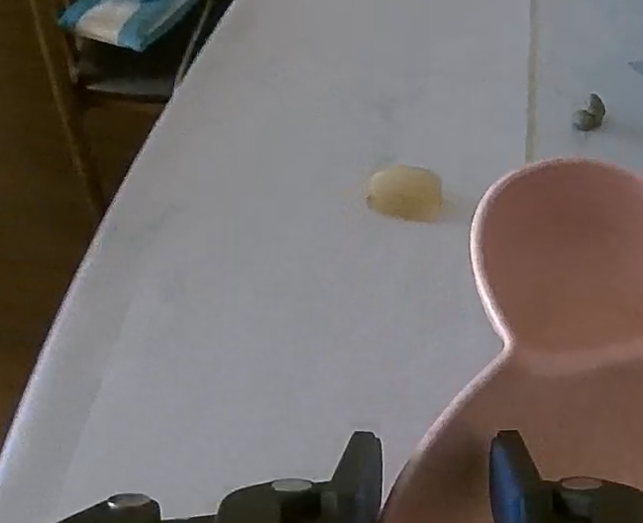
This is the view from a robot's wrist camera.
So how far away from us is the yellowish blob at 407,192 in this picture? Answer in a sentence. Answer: The camera's distance to the yellowish blob at 407,192 comes out to 343 mm.
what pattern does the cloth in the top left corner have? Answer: blue and white stripes or checks
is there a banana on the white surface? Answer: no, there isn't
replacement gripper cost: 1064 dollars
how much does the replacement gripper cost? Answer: 1064 dollars
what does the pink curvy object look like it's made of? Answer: plastic, by the look of it
